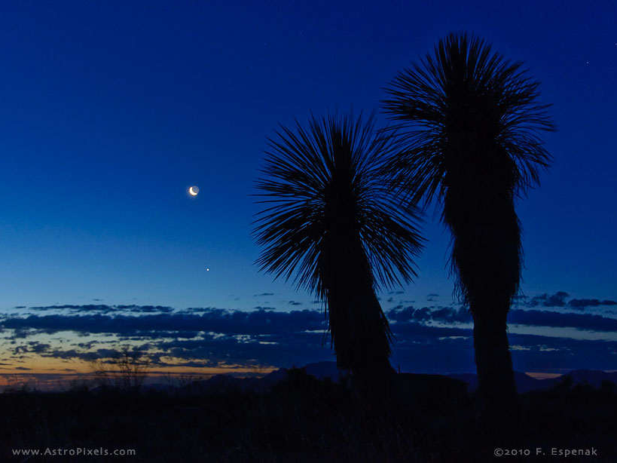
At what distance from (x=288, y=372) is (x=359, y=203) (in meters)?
9.74

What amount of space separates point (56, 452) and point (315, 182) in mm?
7485

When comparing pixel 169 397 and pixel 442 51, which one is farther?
pixel 169 397

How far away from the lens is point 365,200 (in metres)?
12.0

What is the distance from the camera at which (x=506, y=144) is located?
11987mm

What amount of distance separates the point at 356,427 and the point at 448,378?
52.8 feet

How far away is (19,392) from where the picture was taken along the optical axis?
15677mm

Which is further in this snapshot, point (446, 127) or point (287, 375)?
point (287, 375)

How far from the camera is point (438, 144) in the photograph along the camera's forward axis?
11884 millimetres

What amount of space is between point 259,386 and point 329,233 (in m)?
9.62

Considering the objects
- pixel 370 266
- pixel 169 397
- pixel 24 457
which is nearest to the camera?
pixel 24 457

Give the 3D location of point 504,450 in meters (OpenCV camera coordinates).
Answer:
(3.44, 3.84, 9.14)

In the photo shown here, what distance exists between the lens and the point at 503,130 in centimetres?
1217

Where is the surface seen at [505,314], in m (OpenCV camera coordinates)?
(4.07, 1.70, 10.73)

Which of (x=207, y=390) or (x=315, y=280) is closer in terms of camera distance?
(x=315, y=280)

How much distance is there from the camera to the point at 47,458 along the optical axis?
8.76 metres

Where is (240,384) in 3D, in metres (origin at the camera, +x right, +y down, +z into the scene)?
(-2.39, 5.40, 18.30)

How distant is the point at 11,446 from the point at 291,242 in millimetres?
6778

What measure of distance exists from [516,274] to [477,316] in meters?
1.18

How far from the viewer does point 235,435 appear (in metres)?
11.9

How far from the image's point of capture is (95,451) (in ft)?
32.8

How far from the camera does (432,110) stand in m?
12.2

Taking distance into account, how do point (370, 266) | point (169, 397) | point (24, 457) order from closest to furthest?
point (24, 457) < point (370, 266) < point (169, 397)
